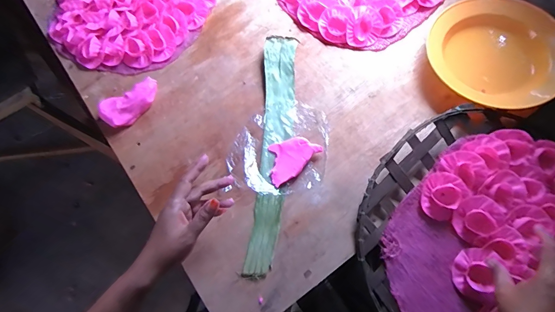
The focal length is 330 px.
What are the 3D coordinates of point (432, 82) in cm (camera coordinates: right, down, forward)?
(26.9, -12.7, 58.4)

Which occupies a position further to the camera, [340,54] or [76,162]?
[76,162]

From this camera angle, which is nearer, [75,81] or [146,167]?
[146,167]

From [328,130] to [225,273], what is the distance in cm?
28.3

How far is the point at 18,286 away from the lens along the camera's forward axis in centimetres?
142.0

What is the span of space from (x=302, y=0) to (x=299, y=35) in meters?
0.065

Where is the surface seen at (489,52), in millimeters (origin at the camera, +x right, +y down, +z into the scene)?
(365, -177, 580)

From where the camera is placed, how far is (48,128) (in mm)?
1664

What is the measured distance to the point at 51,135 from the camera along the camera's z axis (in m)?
1.575

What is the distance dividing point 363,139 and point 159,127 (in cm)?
35.5

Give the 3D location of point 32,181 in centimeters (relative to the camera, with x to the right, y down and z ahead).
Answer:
(-108.2, 11.5, 145.1)

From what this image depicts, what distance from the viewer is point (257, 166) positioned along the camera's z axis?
55.7 cm

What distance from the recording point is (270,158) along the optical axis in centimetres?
55.8

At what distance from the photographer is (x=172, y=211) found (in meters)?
0.409

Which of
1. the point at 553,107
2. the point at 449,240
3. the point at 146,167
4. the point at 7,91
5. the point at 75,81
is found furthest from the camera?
the point at 7,91

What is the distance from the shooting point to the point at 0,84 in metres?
0.897

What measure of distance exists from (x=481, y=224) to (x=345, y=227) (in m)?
0.199

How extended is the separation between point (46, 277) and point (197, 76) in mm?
1409

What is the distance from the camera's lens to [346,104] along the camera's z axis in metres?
0.584

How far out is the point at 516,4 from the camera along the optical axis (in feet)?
1.839

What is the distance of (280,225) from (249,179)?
0.087m

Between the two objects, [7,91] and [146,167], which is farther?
[7,91]

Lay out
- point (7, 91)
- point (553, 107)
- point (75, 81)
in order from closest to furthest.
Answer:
point (75, 81) < point (553, 107) < point (7, 91)
